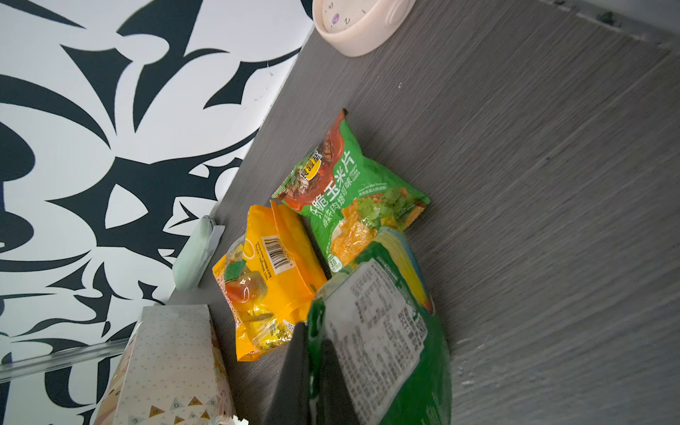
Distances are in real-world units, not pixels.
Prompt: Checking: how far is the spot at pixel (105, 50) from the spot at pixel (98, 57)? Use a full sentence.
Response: The spot at pixel (105, 50) and the spot at pixel (98, 57) are 13 millimetres apart.

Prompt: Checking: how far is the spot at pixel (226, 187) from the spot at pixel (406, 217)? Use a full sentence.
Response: The spot at pixel (226, 187) and the spot at pixel (406, 217) are 433 millimetres apart.

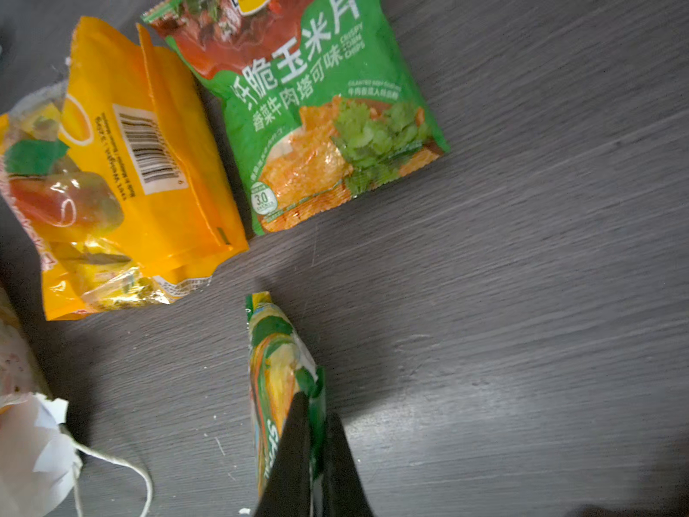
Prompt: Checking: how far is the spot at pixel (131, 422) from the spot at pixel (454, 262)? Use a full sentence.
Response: The spot at pixel (131, 422) and the spot at pixel (454, 262) are 321 millimetres apart.

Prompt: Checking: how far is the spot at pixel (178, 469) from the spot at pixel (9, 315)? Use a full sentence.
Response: The spot at pixel (178, 469) and the spot at pixel (9, 315) are 213 millimetres apart.

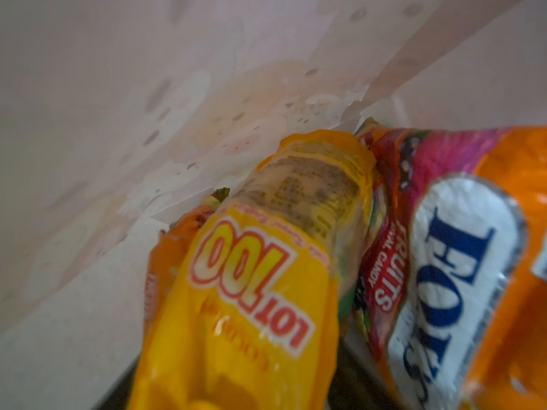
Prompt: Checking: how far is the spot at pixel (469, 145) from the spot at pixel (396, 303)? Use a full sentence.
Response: The spot at pixel (469, 145) and the spot at pixel (396, 303) are 85 millimetres apart.

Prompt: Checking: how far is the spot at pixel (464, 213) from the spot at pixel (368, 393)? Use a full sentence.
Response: The spot at pixel (464, 213) and the spot at pixel (368, 393) are 66 millimetres apart.

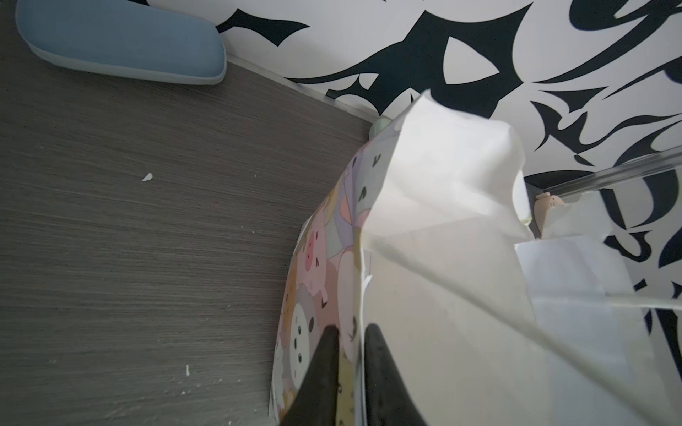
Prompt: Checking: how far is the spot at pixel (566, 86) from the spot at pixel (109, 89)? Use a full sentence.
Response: The spot at pixel (566, 86) and the spot at pixel (109, 89) are 684 millimetres apart.

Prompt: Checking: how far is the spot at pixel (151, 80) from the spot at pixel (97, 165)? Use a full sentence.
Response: The spot at pixel (151, 80) and the spot at pixel (97, 165) are 107 millimetres apart.

